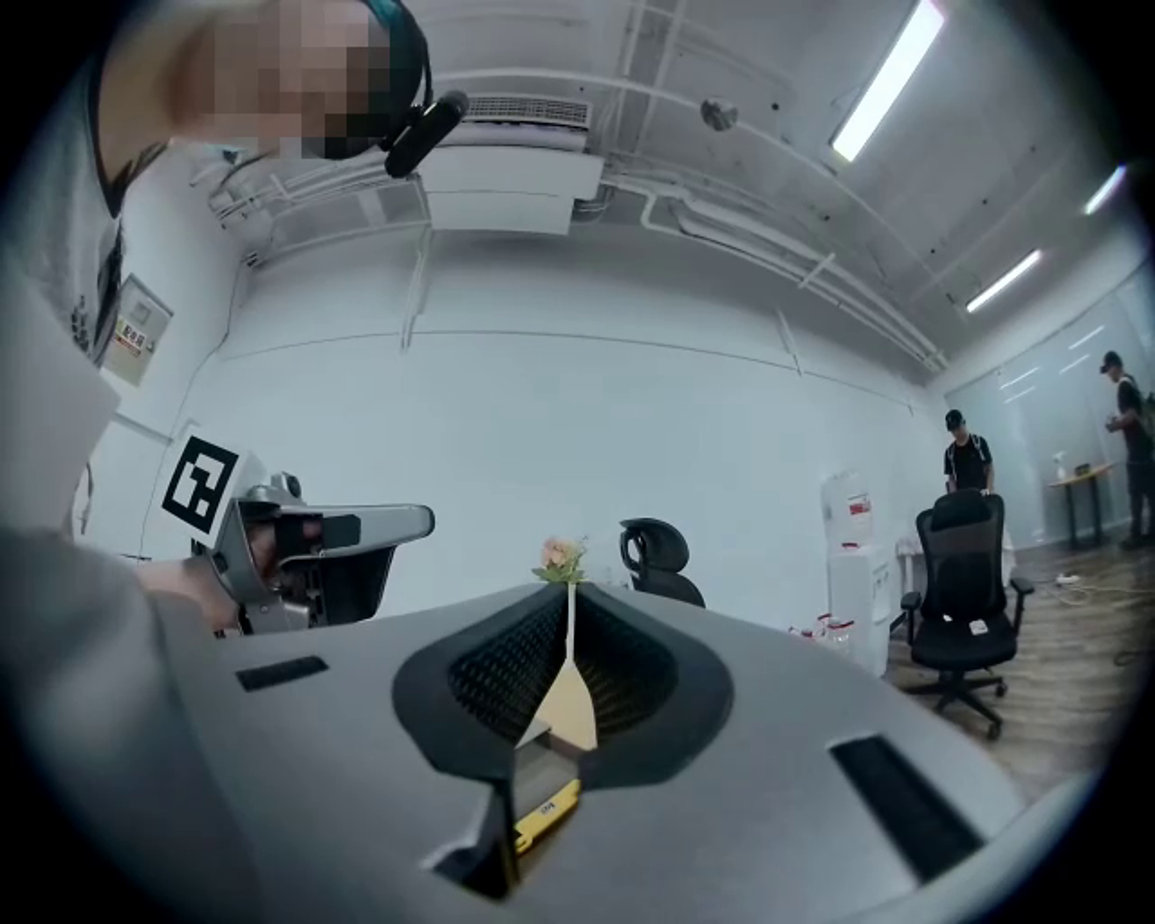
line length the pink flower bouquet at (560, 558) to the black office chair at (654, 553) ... 306mm
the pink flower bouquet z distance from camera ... 666mm
